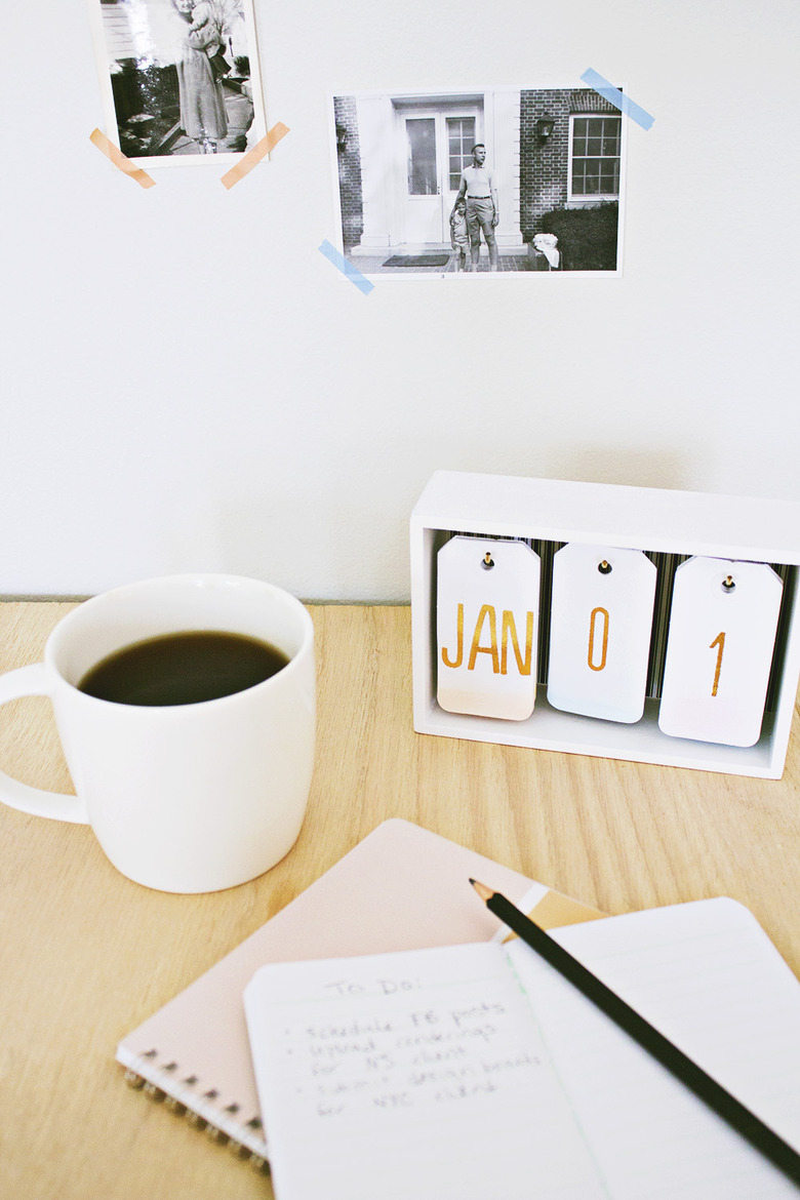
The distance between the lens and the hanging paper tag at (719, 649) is 51.0 cm.
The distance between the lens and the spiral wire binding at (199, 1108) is 37.7 cm.
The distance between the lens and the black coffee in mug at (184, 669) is 47.4 cm.
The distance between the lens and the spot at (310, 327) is 61.1 cm.
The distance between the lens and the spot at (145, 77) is 56.8 cm.
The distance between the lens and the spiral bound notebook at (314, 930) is 42.9 cm.
